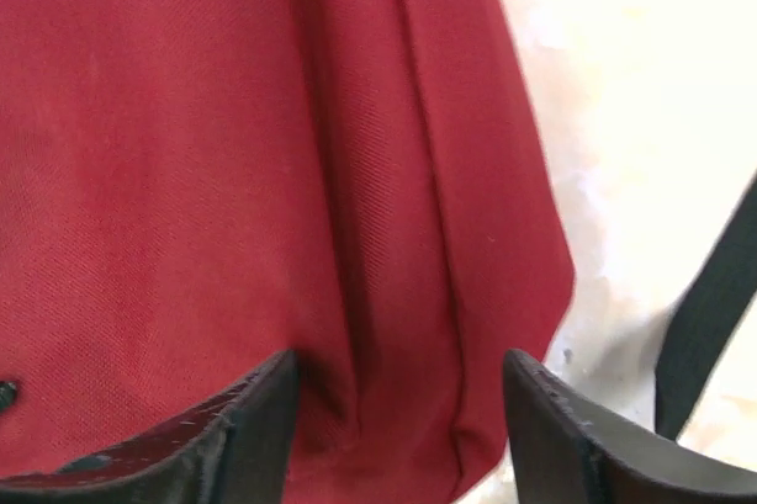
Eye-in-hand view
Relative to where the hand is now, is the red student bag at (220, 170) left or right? left
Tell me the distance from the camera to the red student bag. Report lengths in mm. 157 mm
